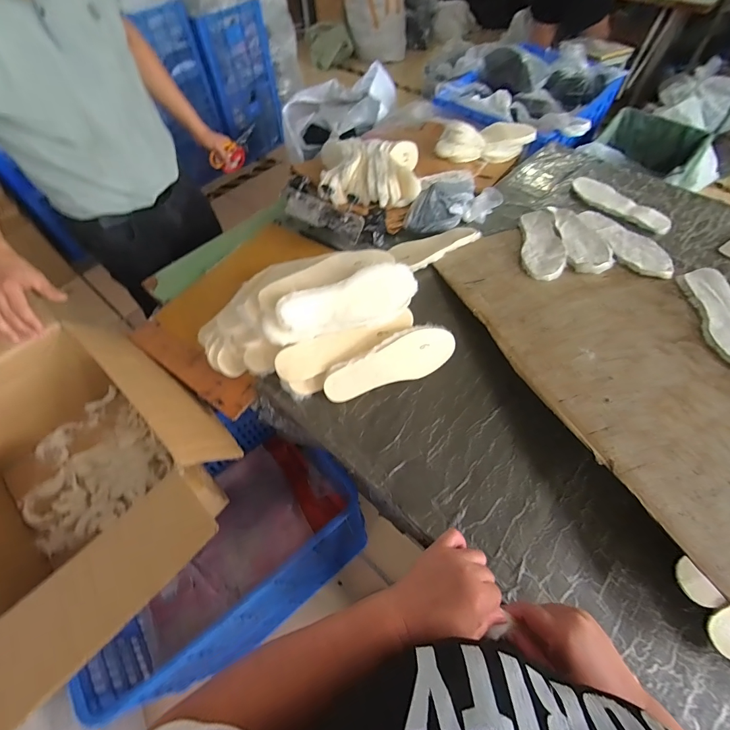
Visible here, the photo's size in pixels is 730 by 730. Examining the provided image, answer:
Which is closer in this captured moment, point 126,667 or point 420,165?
point 126,667

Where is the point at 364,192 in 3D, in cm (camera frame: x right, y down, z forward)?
(-0.1, -43.5, 92.4)

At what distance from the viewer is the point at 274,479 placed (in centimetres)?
104.8

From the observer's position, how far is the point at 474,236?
2.979 ft

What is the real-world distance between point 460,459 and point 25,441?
94.2 centimetres

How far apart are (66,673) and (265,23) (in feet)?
9.551

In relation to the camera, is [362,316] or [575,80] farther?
[575,80]

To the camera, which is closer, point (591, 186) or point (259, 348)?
point (259, 348)

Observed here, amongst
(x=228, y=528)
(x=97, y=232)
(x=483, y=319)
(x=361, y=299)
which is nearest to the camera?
(x=361, y=299)

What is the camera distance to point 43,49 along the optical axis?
63.0cm

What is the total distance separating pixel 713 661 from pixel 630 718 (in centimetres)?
38.4

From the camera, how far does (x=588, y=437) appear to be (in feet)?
1.876

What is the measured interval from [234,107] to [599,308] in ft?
8.212

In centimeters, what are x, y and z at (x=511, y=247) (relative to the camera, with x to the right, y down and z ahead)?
(35.9, -28.8, 90.1)

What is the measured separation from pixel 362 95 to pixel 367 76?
8.3 cm

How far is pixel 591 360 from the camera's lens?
2.176ft

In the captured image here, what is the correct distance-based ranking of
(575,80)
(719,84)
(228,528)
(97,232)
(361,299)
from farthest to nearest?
(719,84) > (575,80) > (228,528) > (97,232) > (361,299)

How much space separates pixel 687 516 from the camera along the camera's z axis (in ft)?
1.580

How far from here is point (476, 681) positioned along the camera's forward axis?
0.247 metres

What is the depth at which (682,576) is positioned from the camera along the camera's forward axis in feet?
1.622

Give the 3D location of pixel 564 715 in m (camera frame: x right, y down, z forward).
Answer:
(0.132, 0.231, 0.243)

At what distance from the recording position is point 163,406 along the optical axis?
65.6cm

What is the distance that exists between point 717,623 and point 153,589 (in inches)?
28.27
